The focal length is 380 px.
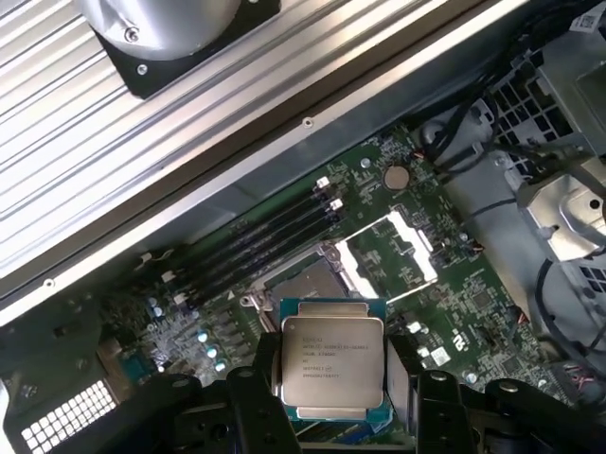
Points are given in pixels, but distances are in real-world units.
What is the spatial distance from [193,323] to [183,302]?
2.8cm

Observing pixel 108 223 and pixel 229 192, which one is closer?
pixel 108 223

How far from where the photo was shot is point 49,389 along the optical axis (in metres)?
0.223

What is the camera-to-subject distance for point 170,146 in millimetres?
344

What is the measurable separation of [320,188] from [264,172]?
79 millimetres

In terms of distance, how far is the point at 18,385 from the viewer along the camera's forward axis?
0.642 feet

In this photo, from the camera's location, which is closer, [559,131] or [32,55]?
[559,131]

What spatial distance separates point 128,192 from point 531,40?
13.29 inches

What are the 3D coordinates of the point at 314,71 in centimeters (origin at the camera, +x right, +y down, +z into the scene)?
(1.0, -14.5, 33.7)

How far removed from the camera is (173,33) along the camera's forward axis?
1.013 feet

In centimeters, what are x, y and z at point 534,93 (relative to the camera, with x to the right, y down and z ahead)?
(15.1, -9.1, 24.3)

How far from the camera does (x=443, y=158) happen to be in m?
0.323

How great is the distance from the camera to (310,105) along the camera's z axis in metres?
0.163

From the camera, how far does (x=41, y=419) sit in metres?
0.222

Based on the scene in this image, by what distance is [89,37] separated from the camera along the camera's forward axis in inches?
13.71

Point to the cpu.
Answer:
[332, 357]

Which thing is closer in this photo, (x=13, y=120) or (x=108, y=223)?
(x=108, y=223)

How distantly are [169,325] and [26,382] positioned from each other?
0.121m
